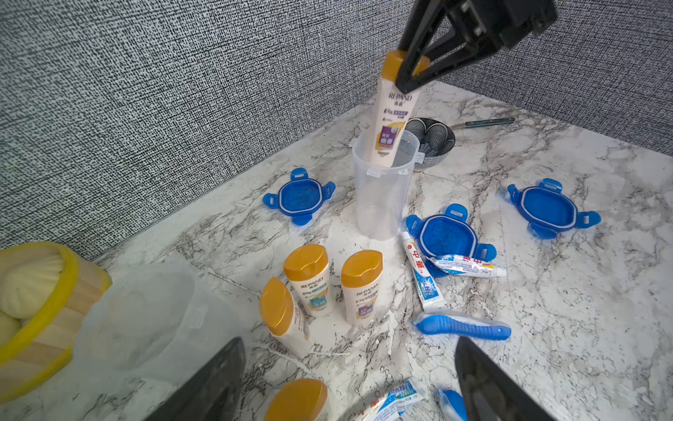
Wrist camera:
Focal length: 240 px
How far forward must the end effector still travel before its fingertips draw even with the white bottle at (391, 124)? Answer in m. A rough figure will do. Leave out the unit.

0.19

Operator question: how far should I jog the arm left/right and up/down to center on the white bottle at (391, 124)? Answer in m. A rough figure will do.

right by 0.05, up by 0.06

